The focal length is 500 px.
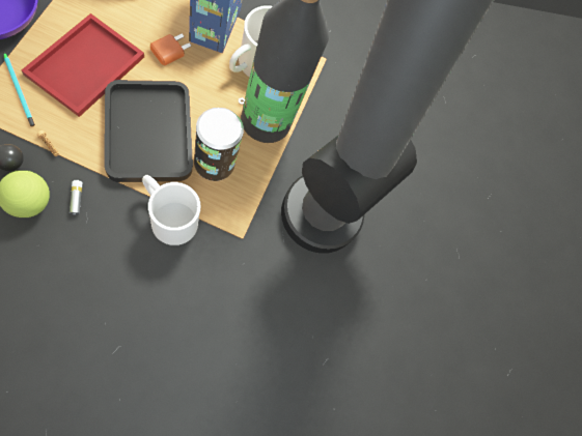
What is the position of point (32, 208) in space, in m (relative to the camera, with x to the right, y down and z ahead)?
(-0.357, -0.013, 0.677)

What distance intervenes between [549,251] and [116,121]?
2.516 feet

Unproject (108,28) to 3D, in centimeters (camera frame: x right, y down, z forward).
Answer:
(-30.8, -32.0, 82.6)

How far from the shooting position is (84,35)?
82.4 centimetres

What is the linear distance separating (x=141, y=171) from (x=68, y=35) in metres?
0.27

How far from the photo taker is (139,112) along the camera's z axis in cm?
80.0

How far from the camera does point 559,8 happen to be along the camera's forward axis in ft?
7.91

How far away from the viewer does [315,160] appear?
598mm

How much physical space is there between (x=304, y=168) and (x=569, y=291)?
548mm

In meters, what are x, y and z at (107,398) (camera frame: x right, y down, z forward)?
(-0.247, 0.242, 0.663)

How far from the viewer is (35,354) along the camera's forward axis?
2.170 ft

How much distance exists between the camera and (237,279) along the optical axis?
2.469 ft

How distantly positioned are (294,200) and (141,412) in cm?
37.2

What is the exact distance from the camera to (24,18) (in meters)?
0.80

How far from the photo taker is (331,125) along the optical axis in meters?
0.88

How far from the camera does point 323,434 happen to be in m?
0.71
